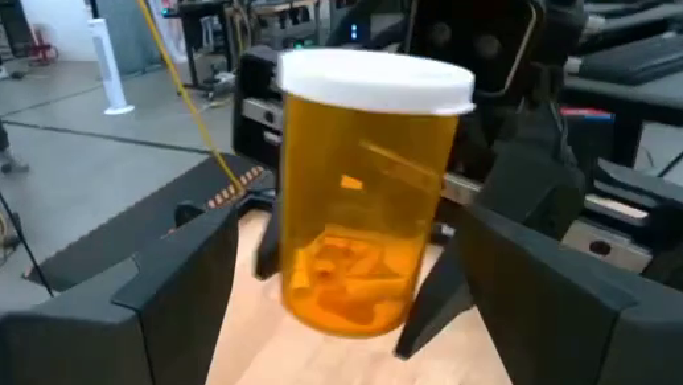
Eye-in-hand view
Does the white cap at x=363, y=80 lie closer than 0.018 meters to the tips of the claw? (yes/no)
No

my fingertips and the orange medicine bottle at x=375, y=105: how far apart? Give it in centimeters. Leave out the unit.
3.6

